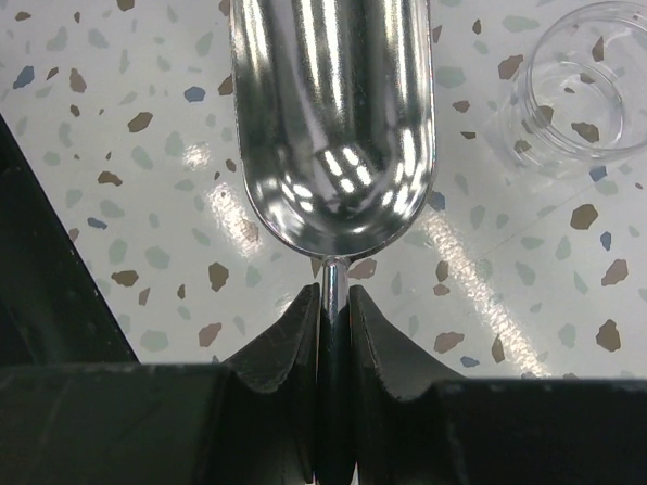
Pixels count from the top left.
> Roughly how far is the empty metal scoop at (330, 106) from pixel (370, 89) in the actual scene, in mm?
Roughly 12 mm
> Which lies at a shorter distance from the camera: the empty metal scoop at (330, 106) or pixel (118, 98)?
The empty metal scoop at (330, 106)
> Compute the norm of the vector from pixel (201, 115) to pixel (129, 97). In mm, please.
Roughly 58 mm
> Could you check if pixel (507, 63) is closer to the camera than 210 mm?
No
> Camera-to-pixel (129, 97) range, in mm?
Roughly 319 mm
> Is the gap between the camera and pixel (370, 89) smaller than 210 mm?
Yes
